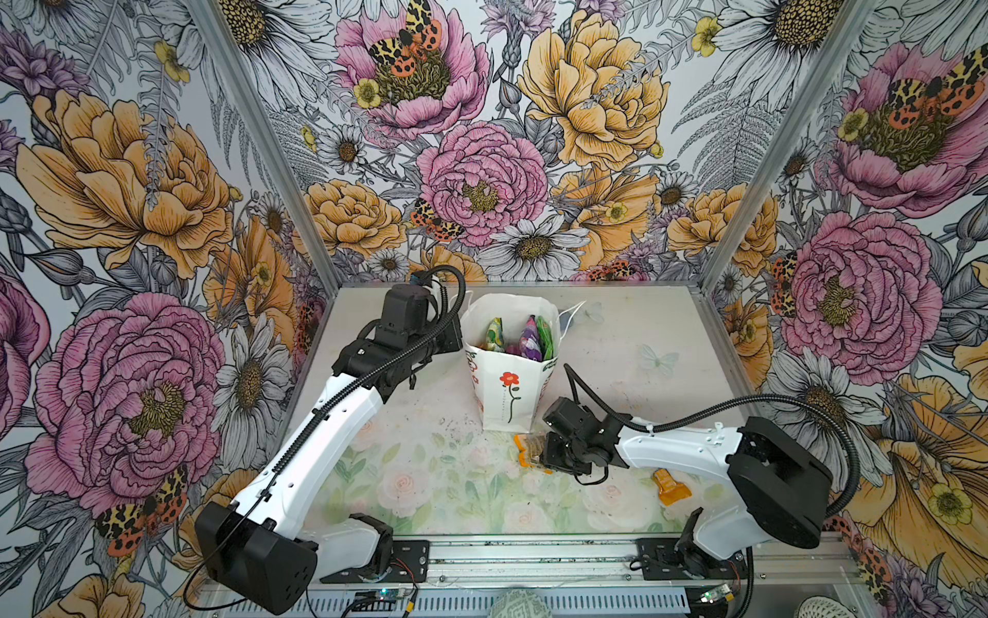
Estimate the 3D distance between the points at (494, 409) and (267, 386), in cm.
54.0
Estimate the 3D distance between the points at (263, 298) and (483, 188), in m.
0.591
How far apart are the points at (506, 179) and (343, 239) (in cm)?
50.1
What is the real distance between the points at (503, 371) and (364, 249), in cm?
64.8
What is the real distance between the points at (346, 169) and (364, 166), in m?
0.046
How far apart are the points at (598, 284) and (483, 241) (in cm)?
41.1
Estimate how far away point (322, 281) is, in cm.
119.4
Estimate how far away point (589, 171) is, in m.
0.987
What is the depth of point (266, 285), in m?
0.914
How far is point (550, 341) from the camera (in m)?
0.838
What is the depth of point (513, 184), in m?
1.008
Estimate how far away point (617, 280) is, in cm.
128.2
